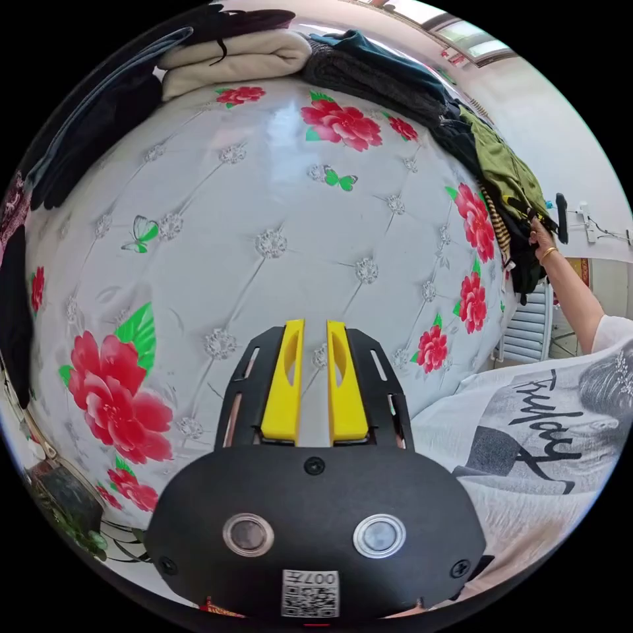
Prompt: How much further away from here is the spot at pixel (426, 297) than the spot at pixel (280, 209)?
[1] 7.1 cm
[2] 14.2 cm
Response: 1

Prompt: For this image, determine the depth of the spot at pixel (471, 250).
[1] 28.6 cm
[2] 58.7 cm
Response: 1

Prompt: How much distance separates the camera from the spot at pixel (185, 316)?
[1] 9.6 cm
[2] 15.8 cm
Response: 2

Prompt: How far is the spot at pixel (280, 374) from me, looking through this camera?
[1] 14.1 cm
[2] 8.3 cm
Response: 2

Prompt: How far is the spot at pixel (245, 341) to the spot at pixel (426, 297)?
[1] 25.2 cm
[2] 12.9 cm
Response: 1

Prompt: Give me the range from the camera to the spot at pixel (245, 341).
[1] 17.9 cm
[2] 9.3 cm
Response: 1

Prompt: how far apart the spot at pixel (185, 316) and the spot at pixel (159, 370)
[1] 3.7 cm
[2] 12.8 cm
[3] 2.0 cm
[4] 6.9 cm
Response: 4

